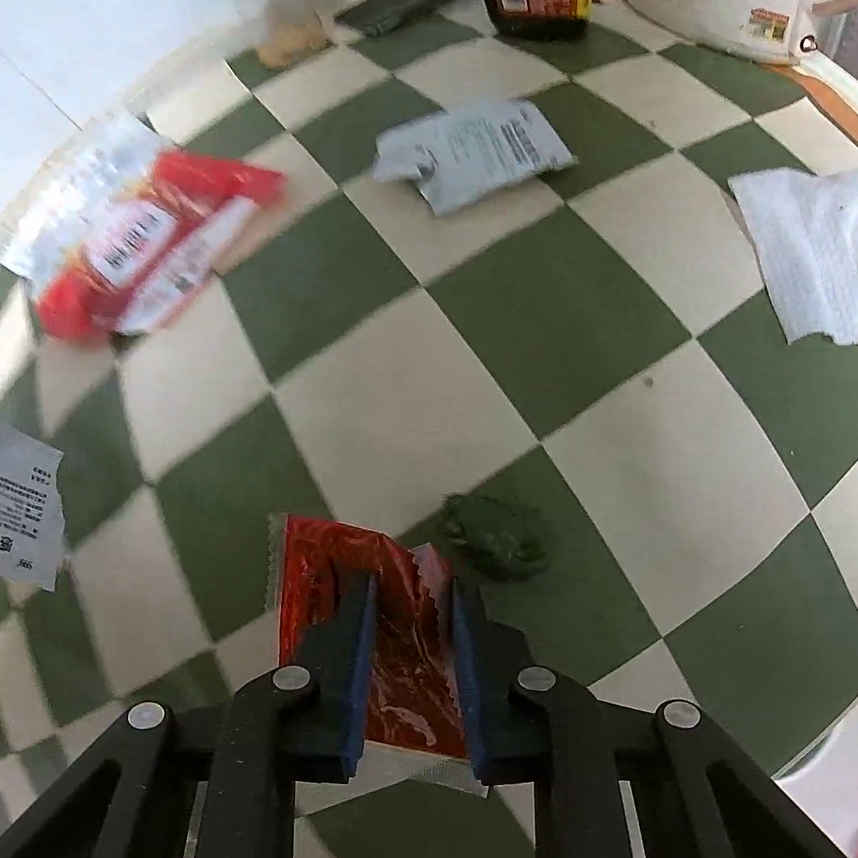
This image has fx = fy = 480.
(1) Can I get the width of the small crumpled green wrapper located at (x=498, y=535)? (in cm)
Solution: 2.8 cm, roughly.
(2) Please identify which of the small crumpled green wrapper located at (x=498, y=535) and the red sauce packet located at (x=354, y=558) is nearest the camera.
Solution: The red sauce packet is in front.
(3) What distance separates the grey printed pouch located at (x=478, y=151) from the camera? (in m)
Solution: The camera is 0.200 m from the grey printed pouch located at (x=478, y=151).
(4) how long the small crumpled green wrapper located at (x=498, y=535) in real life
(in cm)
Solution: About 4.0 cm.
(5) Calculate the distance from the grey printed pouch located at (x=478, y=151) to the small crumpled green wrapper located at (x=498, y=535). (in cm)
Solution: Best guess: 18.4 cm.
